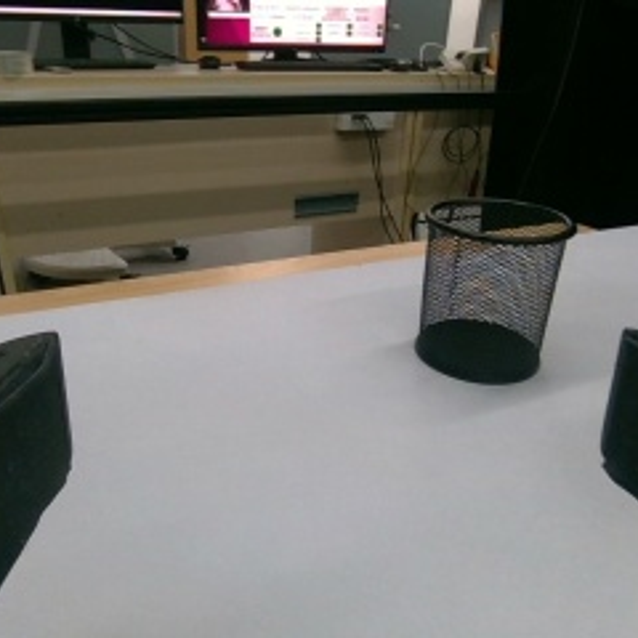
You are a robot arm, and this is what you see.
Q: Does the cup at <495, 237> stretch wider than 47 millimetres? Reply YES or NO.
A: YES
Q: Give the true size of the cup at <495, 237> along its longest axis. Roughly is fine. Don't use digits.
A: One hundred twenty-seven millimetres
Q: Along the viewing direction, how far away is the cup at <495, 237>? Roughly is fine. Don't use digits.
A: Three hundred twenty-five millimetres
